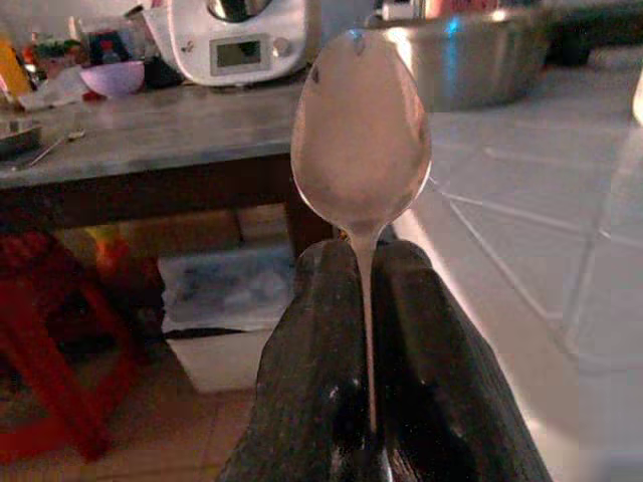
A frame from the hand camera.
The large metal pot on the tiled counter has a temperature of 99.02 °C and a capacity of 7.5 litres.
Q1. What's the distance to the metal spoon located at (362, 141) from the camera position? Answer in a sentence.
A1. Along the camera's viewing axis, the metal spoon located at (362, 141) is 4.4 in out.

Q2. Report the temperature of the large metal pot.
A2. The temperature of the large metal pot is 99.02 °C.

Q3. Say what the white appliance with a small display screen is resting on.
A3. The white appliance is on the grey countertop at the back left.

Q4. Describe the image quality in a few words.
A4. Dim, grainy and somewhat blurry.

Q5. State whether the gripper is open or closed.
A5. Closed.

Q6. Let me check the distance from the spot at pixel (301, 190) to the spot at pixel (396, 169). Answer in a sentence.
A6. The straight-line distance between the spot at pixel (301, 190) and the spot at pixel (396, 169) is 1.1 in.

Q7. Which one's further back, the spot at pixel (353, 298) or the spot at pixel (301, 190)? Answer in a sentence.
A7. Comparing the spot at pixel (301, 190) and the spot at pixel (353, 298), the more distant object is the spot at pixel (301, 190).

